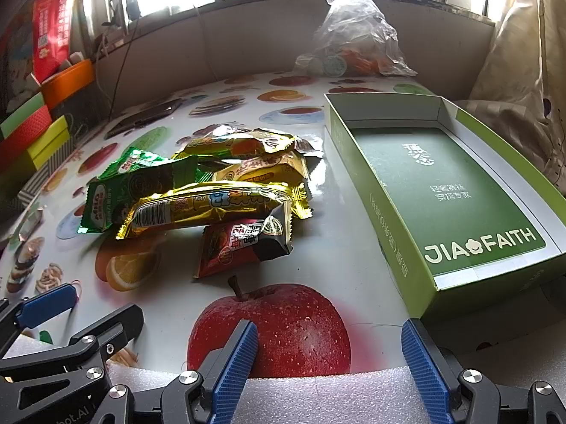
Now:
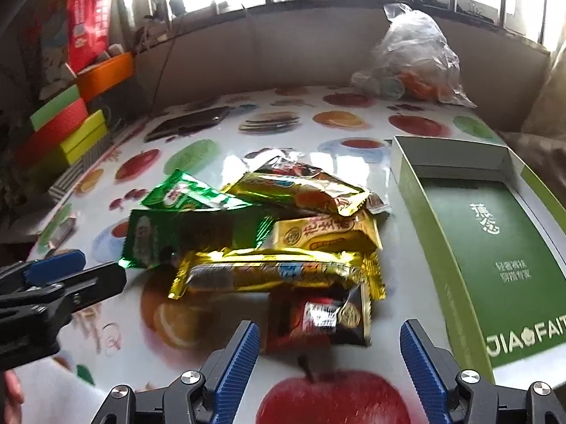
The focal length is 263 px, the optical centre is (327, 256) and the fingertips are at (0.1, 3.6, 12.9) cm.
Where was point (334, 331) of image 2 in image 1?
[256, 240]
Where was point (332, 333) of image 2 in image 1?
[255, 243]
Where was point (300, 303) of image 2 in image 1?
[229, 228]
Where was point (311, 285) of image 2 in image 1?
[238, 209]
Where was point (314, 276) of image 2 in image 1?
[240, 199]
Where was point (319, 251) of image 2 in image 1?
[246, 181]
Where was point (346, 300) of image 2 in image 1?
[269, 215]
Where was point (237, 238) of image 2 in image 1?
[177, 185]
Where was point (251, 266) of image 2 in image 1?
[184, 198]
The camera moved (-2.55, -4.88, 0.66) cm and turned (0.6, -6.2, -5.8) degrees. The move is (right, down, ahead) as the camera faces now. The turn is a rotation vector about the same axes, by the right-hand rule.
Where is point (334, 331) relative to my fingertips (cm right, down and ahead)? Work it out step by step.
Match in image 1: (256, 240)
Lens distortion: small
Without the rotation = (256, 240) rotated by (-0.6, 6.2, 5.8) degrees = (288, 238)
Disparity in y = 238 − 331 = -93 px
Pixels from centre = 238 − 256 = -18 px
Depth = (focal length × move down − pixels from centre × move ahead) / disparity = (263 × (-4.88) − (-18) × 0.66) / (-93) = (-1283.44 − (-11.88)) / (-93) = -1271.56 / (-93) = 13.7 cm
Right of the camera = (x − centre x) × depth / focal length = (334 − 327) × 13.7 / 263 = 0.4 cm
Down from the camera = (y − centre y) × depth / focal length = (331 − 256) × 13.7 / 263 = 3.9 cm
From the fingertips = (right, down, depth) − fingertips = (0.4, 3.9, 13.7) − (0.1, 3.6, 12.9) = (0.3, 0.3, 0.8) cm
Is that point where the fingertips would close? maybe
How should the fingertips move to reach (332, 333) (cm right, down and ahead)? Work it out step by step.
Match in image 1: (255, 243)
Lens distortion: small
Without the rotation = (255, 243) rotated by (-0.6, 6.2, 5.8) degrees = (286, 240)
Disparity in y = 240 − 333 = -93 px
Pixels from centre = 240 − 256 = -16 px
Depth = (focal length × move down − pixels from centre × move ahead) / disparity = (263 × (-4.88) − (-16) × 0.66) / (-93) = (-1283.44 − (-10.56)) / (-93) = -1272.88 / (-93) = 13.7 cm
Right of the camera = (x − centre x) × depth / focal length = (332 − 327) × 13.7 / 263 = 0.3 cm
Down from the camera = (y − centre y) × depth / focal length = (333 − 256) × 13.7 / 263 = 4.0 cm
From the fingertips = (right, down, depth) − fingertips = (0.3, 4.0, 13.7) − (0.1, 3.6, 12.9) = (0.2, 0.4, 0.8) cm
Is that point where the fingertips would close? maybe
